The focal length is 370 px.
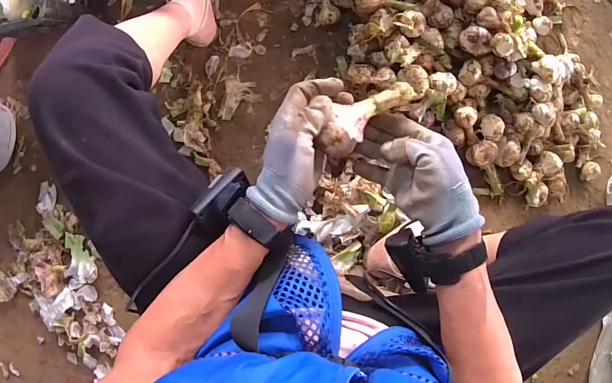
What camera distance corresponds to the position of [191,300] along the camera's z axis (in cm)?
32.4

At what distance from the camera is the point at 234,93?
0.66 metres

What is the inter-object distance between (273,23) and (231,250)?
1.614 feet

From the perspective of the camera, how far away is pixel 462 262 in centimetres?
32.0

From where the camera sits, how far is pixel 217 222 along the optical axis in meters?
0.37

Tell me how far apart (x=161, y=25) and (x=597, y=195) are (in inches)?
38.33

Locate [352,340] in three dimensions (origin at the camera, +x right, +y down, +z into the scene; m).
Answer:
(0.040, 0.137, 0.317)

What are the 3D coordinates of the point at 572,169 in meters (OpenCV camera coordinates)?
(0.603, -0.034, 0.679)

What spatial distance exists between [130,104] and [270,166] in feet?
0.51

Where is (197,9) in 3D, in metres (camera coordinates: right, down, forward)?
(-0.198, -0.312, 0.570)

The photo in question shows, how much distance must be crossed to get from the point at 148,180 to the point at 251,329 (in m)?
0.17

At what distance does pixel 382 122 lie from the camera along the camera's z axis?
0.38 meters

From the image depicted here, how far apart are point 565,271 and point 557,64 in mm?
445

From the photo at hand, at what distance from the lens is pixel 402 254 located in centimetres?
37.1

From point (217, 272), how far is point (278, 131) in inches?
5.63

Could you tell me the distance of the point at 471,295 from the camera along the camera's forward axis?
315mm

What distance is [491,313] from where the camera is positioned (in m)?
0.32

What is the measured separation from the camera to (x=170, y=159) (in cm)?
36.7
